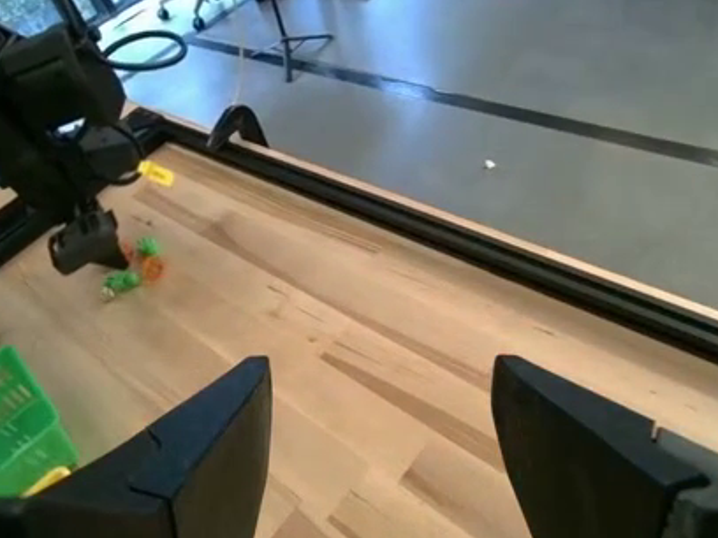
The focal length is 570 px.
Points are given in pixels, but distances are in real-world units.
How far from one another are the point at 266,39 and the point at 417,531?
3043mm

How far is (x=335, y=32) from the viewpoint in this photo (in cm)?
290.1

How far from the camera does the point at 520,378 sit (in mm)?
93

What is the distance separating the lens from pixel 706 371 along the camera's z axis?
37.6cm

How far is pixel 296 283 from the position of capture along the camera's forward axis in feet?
1.67

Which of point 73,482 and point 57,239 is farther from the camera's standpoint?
point 57,239

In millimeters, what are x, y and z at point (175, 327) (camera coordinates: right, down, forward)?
(-164, 53, 502)

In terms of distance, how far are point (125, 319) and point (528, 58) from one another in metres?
2.24

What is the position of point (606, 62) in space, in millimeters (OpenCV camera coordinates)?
(948, -794, 2237)

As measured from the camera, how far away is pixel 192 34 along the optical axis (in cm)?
327.9

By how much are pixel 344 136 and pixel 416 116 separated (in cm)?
29.0

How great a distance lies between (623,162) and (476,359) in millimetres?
1650

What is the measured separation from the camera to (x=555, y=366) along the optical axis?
40.2 centimetres

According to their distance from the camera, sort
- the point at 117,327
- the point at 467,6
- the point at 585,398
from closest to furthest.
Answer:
the point at 585,398 → the point at 117,327 → the point at 467,6

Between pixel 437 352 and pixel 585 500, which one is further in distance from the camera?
pixel 437 352

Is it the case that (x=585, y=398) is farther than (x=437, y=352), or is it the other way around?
(x=437, y=352)

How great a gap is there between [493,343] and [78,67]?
1.220 ft

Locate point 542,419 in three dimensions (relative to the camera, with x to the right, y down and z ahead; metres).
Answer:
(0.027, 0.022, 0.085)

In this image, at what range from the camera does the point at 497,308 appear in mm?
446

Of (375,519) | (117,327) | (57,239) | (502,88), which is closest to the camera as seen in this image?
(375,519)

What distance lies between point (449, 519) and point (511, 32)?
2576mm

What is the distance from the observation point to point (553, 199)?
179.0 centimetres

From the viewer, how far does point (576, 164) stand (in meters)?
1.87
